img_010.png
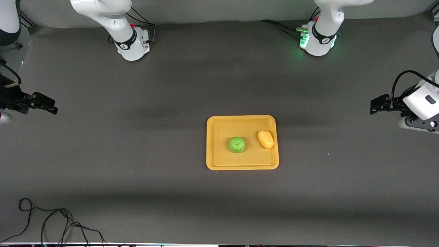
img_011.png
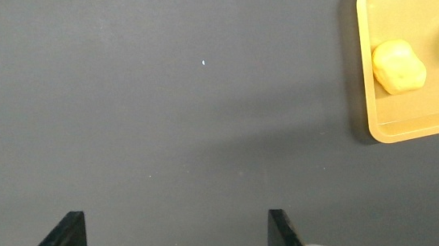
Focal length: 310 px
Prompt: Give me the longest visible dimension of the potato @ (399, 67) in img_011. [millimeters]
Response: 86

